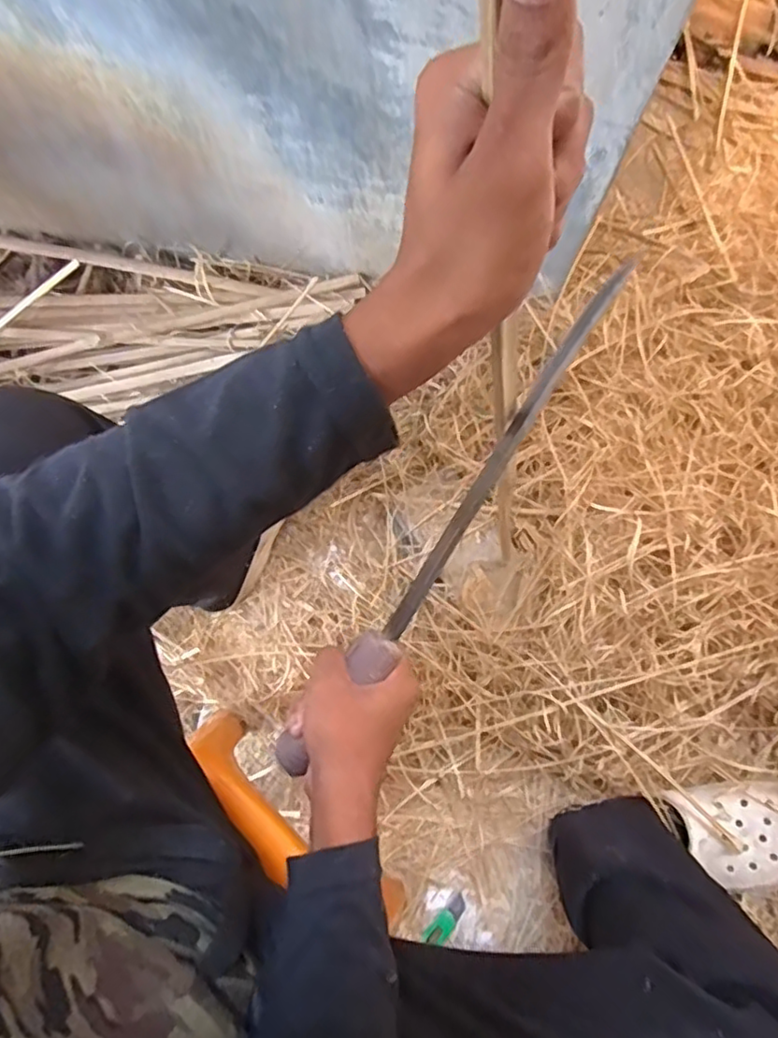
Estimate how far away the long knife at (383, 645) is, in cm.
41.1
